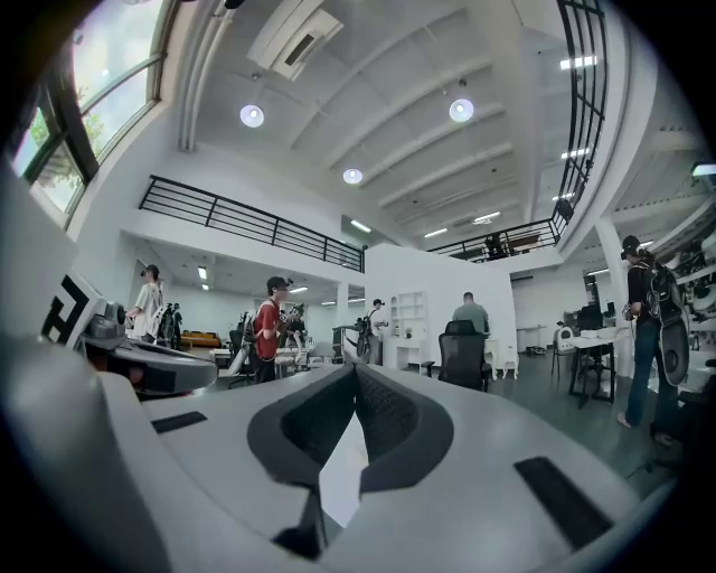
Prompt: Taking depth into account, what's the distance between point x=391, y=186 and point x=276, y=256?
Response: 4.58 m

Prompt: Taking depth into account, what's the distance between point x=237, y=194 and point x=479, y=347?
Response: 5.05 m

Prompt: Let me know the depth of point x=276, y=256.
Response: 3.41 m

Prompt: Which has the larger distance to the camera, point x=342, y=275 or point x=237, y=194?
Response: point x=342, y=275

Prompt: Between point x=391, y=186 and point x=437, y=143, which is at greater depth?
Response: point x=391, y=186

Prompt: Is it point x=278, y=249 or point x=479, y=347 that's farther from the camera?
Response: point x=278, y=249

